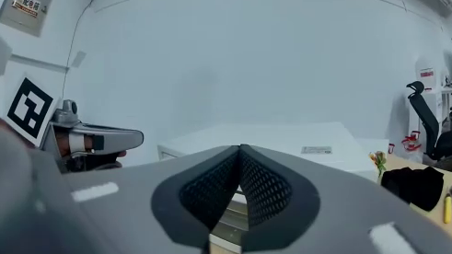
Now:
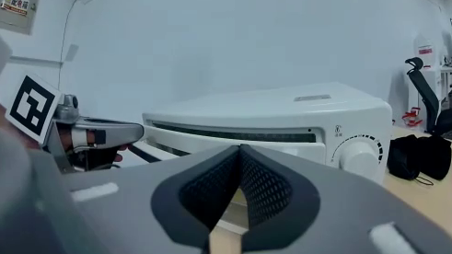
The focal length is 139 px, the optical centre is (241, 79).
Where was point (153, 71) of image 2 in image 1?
[159, 88]
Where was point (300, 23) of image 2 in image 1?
[305, 49]
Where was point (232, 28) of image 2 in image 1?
[239, 52]
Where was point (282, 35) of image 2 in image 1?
[287, 60]
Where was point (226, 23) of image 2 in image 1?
[233, 46]
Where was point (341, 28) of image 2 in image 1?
[345, 53]
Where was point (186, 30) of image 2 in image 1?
[194, 51]
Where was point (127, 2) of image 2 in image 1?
[138, 16]
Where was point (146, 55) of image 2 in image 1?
[154, 72]
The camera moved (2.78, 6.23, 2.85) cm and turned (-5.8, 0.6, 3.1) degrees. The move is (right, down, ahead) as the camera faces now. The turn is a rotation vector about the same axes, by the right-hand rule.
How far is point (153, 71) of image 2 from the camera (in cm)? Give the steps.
In image 1: (159, 88)
Lens distortion: too large to triangulate
Depth ≈ 93.5 cm
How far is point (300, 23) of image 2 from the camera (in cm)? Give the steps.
In image 1: (305, 49)
Lens distortion: too large to triangulate
Depth ≈ 100.0 cm
